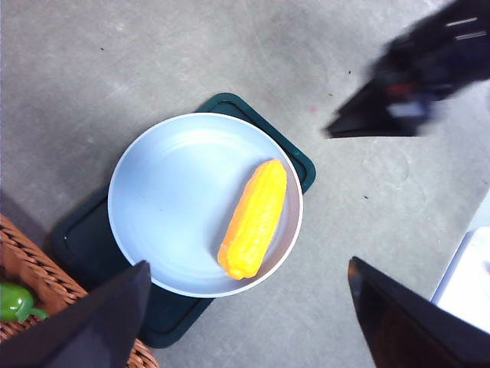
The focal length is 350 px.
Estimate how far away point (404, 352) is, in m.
0.09
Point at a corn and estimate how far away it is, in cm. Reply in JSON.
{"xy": [256, 218], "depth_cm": 34.6}
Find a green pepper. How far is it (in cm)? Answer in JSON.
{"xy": [16, 298], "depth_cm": 28.4}
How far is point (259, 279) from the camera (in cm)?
34.2
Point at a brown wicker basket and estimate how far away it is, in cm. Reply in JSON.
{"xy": [24, 264], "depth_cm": 28.7}
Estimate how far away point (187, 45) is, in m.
0.46
